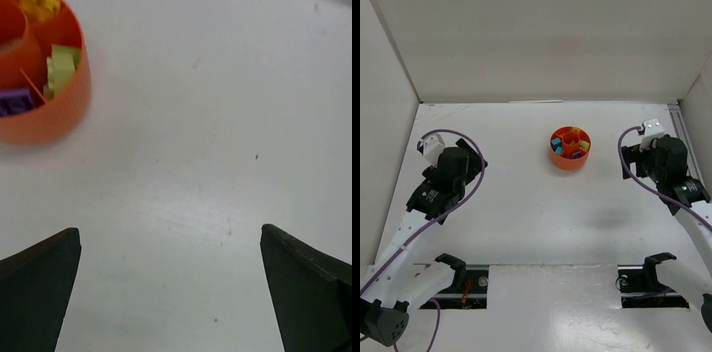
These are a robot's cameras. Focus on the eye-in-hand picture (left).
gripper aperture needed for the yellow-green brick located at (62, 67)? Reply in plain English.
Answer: Maybe 0.023 meters.
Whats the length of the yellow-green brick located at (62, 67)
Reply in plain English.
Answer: Around 0.046 meters, longest side.
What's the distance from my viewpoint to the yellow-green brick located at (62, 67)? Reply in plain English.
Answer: Roughly 0.288 meters from the viewpoint.
